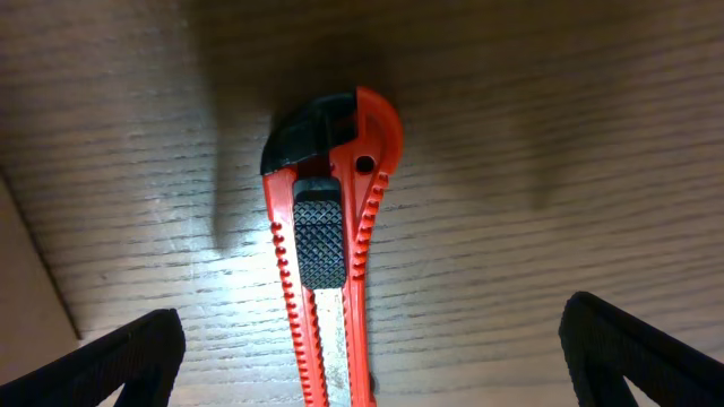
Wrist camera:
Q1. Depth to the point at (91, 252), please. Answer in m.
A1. 0.116 m

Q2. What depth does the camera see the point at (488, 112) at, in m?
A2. 0.102 m

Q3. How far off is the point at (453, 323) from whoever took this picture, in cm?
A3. 13.3 cm

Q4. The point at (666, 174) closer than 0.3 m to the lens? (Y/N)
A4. Y

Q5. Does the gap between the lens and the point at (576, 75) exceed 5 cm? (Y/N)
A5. Y

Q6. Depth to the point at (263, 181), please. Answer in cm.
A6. 9.8 cm

